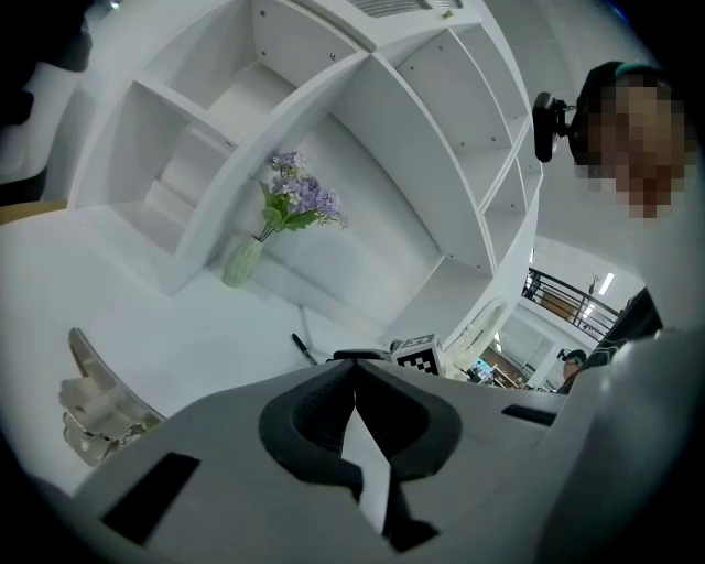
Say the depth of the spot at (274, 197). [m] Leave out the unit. 0.269
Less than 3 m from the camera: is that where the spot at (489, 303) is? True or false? True.
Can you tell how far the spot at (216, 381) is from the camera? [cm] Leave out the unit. 15.7
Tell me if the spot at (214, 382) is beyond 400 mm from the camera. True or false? False.
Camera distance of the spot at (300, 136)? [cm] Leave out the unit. 30.6
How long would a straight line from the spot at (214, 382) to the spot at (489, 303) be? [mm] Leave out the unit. 1680
